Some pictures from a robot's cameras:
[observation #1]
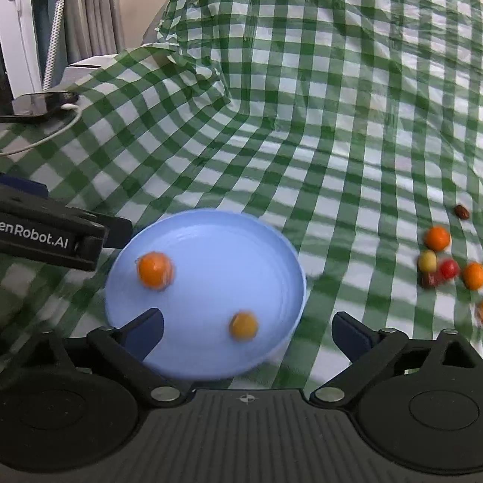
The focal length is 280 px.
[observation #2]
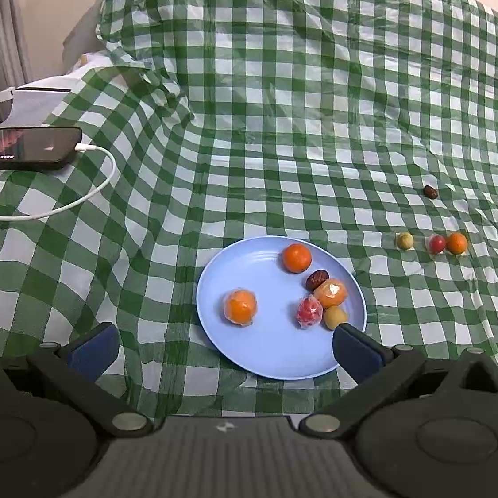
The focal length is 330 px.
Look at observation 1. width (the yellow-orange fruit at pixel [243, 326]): 27 millimetres
